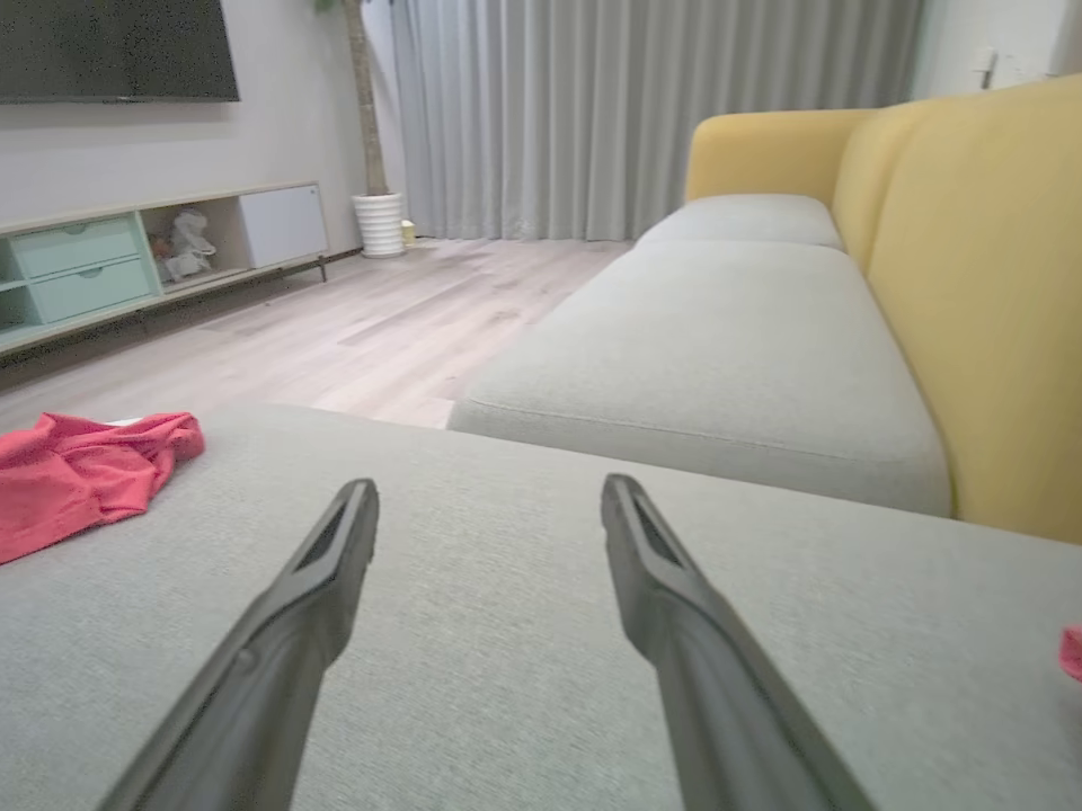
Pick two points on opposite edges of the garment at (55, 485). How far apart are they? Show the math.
Actual span ≈ 8.7 cm
Endpoints: (35, 427), (73, 533)
Span in pixels = √((73 - 35)² + (533 - 427)²) = 113 px
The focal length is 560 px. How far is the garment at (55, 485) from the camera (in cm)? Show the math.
Depth = focal length · actual span / span in pixels = 560 · 8.7 / 113 = 43.1 cm
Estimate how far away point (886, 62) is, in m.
2.708
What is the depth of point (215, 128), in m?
2.635
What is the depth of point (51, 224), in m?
1.771
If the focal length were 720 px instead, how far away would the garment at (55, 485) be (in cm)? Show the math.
Depth = focal length · actual span / span in pixels = 720 · 8.7 / 113 = 55.4 cm
